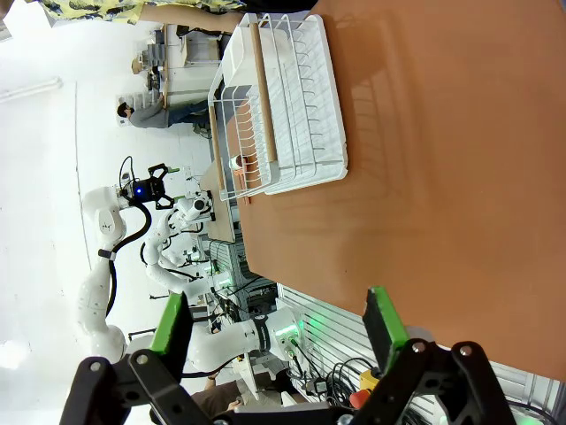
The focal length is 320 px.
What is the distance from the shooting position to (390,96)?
1.374ft

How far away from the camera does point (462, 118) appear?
311 millimetres

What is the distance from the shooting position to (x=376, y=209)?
0.496m

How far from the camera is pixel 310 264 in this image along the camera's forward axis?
756mm

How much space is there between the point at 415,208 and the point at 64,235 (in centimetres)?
367.6

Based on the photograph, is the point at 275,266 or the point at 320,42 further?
the point at 275,266

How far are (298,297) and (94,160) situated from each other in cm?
318.4

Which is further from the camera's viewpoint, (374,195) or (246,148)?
(246,148)

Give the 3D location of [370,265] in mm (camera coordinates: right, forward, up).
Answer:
(148, 531, -79)

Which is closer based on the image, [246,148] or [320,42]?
[320,42]

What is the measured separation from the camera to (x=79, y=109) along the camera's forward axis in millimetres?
3060

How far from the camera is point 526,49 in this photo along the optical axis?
0.211 meters

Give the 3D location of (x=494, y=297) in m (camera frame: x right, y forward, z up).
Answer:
(0.238, 0.299, -0.088)

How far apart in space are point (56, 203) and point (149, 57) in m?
1.911

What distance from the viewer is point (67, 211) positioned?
9.863 feet

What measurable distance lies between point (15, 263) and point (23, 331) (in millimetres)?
807

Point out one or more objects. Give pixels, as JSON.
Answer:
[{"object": "white wire dish rack", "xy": [283, 106]}]

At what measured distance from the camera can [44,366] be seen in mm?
2742
